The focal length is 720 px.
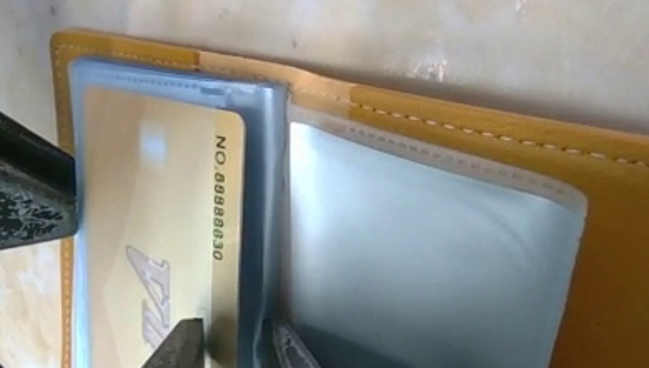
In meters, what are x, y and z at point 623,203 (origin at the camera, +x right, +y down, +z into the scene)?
(0.040, 0.003, 0.101)

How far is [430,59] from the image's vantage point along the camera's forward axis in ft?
0.39

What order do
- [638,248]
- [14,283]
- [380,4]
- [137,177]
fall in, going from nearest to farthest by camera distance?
[638,248]
[380,4]
[137,177]
[14,283]

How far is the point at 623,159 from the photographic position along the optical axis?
0.328 ft

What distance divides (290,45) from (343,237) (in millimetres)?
37

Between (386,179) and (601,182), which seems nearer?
(601,182)

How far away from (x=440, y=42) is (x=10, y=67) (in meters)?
0.14

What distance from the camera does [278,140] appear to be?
0.445 ft

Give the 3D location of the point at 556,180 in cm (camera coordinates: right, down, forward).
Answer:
(3.3, 0.0, 10.6)

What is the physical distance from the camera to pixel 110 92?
159 millimetres

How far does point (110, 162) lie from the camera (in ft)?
0.53

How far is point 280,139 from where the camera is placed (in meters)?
0.14

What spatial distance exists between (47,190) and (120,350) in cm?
4.3

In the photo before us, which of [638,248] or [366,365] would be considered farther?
[366,365]

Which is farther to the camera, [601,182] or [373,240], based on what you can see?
[373,240]

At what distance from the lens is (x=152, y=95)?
150 mm

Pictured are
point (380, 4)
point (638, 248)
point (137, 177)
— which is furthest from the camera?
point (137, 177)

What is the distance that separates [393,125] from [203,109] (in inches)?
1.55

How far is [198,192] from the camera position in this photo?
14.4cm

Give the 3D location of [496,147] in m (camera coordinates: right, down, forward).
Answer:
(0.025, -0.005, 0.111)

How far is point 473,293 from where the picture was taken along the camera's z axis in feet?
0.38

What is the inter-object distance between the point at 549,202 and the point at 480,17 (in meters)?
0.03
